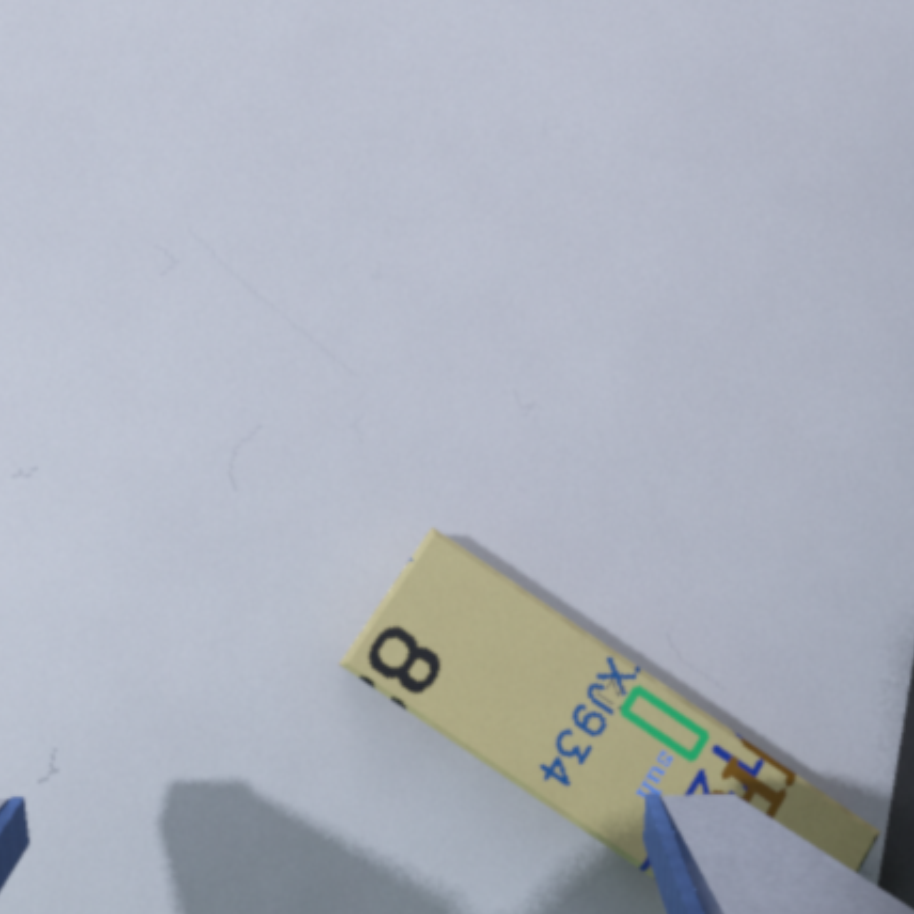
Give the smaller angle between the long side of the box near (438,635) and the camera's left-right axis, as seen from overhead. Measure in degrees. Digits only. 34
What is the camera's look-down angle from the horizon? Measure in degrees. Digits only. 78
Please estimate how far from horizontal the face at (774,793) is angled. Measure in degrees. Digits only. 0
